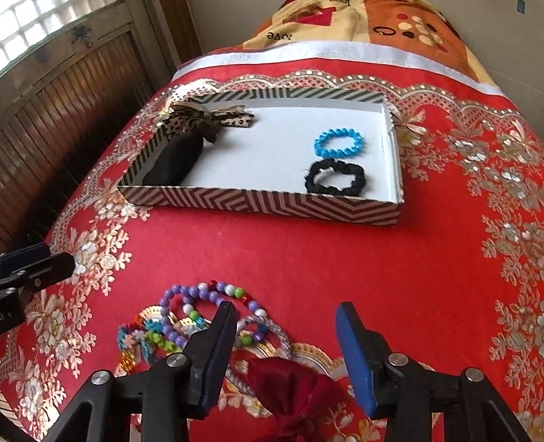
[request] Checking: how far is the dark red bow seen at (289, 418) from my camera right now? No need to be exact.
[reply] Roughly 14cm
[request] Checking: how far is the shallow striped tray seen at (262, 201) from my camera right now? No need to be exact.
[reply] Roughly 25cm
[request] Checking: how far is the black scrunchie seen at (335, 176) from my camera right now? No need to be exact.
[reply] Roughly 29cm
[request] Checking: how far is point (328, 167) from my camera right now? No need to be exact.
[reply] Roughly 28cm
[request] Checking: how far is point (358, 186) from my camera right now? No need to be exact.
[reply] Roughly 26cm
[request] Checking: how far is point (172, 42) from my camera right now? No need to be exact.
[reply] Roughly 66cm
